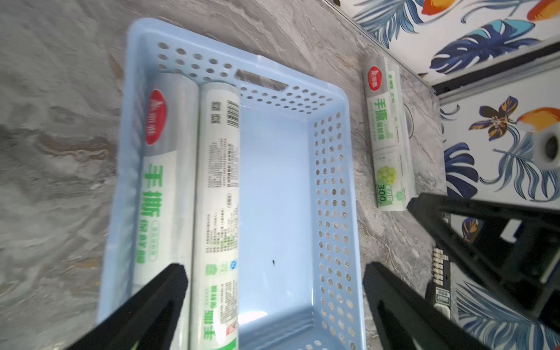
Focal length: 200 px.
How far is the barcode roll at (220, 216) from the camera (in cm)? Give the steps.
True size ≈ 4.3 cm
Endpoints: (195, 216), (238, 216)
Size in the image = 238 - 195 = 43 px
Distance = focal length × true size / size in the image = 200 × 4.3 / 43 = 20.0 cm
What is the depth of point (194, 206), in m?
0.20
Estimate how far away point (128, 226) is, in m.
0.15
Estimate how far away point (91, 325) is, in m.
0.18
